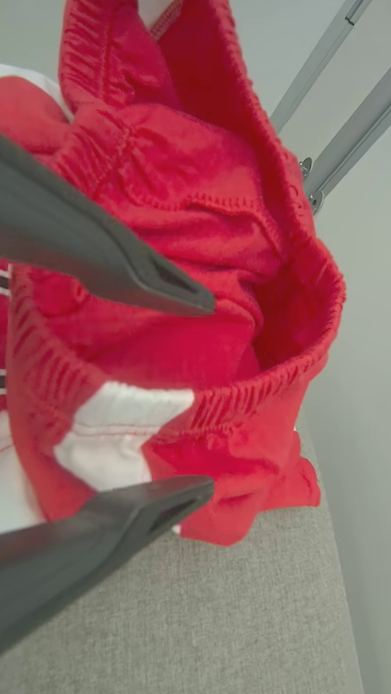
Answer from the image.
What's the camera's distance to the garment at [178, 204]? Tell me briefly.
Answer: Approximately 14.0 centimeters.
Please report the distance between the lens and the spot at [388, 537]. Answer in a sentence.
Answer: I'd estimate 42.4 centimeters.
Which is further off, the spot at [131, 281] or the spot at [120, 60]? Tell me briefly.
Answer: The spot at [120, 60], by depth.
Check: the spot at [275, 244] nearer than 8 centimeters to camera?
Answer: no
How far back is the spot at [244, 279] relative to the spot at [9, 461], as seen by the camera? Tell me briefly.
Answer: 4.0 centimeters behind.
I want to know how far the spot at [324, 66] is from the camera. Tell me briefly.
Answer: Somewhere near 52.1 centimeters.
